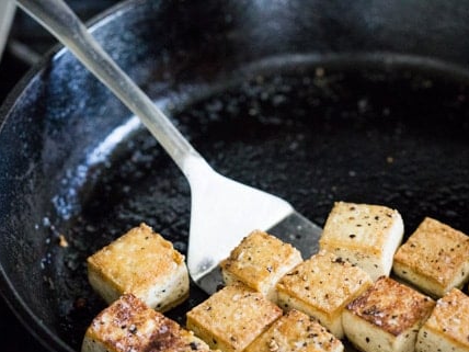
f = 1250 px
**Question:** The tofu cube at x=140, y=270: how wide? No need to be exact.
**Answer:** 0.03 meters

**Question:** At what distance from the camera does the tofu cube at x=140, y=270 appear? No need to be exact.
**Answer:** 0.46 meters

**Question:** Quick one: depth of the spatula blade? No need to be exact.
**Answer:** 0.49 meters

